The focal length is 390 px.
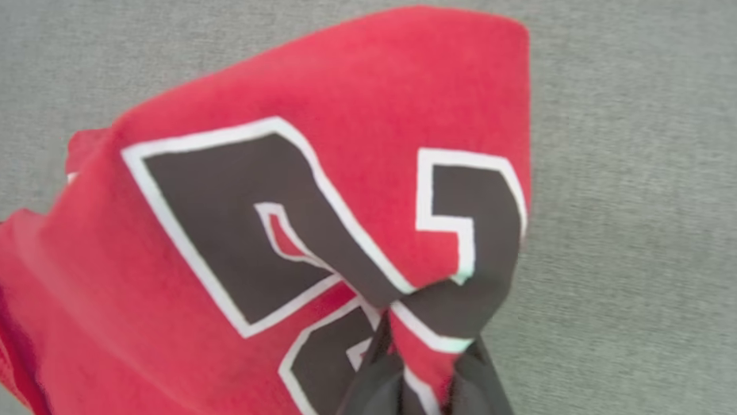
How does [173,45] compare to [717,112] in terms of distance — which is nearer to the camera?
[717,112]

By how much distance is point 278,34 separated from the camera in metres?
0.185

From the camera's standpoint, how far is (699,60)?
146 mm

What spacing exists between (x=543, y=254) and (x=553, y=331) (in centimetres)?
3.0

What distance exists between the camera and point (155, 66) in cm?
19.7

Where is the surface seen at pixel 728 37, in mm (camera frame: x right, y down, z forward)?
(147, -71, 145)

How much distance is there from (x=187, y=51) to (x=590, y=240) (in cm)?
19.5

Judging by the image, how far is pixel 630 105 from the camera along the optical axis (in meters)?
0.149

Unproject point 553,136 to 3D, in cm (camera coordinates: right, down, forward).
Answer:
(7.5, -2.9, 15.3)

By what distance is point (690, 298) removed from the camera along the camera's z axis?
0.442ft

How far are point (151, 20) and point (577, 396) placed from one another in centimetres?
25.2

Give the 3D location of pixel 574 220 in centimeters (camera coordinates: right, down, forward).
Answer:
(8.2, 0.5, 14.7)

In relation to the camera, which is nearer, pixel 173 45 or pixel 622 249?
pixel 622 249

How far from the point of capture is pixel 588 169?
148mm

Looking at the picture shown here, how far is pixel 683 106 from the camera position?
14.4 cm

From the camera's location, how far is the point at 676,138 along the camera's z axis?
143mm

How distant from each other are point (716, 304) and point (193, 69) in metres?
0.242

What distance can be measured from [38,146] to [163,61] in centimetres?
7.7

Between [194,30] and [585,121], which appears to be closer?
[585,121]

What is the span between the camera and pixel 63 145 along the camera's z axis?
0.204m

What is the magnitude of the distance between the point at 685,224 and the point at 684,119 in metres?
0.042
